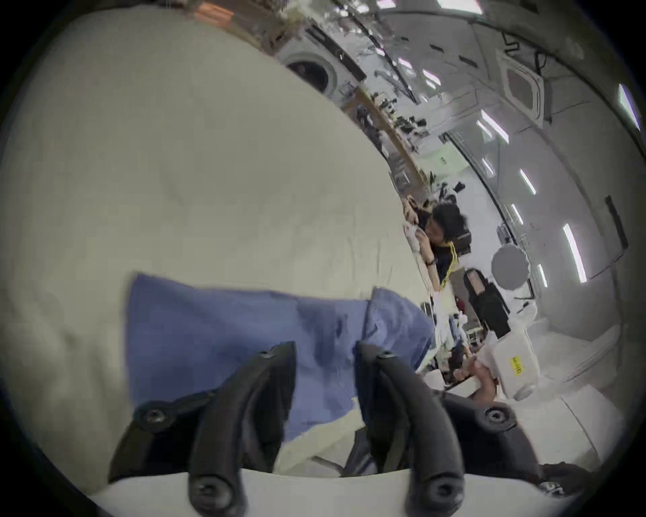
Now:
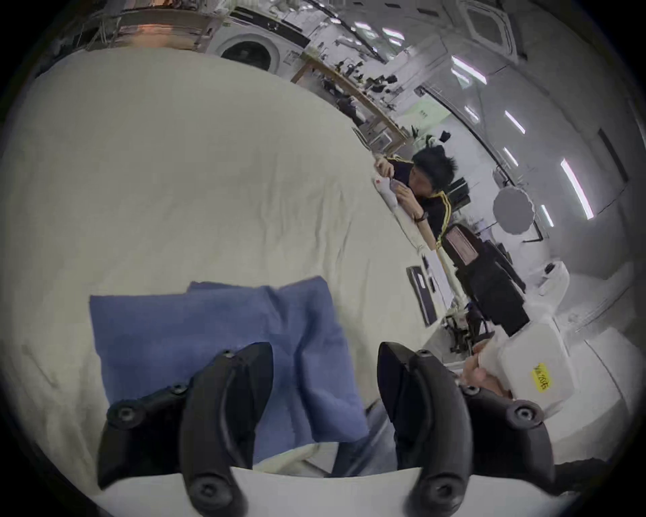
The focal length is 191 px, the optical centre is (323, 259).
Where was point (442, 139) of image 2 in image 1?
[456, 189]
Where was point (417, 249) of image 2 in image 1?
[427, 289]
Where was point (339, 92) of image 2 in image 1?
[368, 123]
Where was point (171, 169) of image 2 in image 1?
[298, 187]
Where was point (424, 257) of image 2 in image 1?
[431, 297]
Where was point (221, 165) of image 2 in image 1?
[327, 196]
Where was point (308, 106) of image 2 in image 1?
[361, 146]
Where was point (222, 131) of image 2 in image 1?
[322, 163]
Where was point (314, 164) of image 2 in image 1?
[372, 207]
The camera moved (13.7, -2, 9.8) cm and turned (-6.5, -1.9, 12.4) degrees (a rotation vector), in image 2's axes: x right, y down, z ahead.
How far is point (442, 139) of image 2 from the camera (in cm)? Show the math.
In image 1: (456, 189)
Lens distortion: too large to triangulate
Depth by eye ~ 290.2 cm
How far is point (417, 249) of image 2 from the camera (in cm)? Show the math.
In image 1: (427, 289)
Lens distortion: too large to triangulate
Depth by eye ~ 58.5 cm
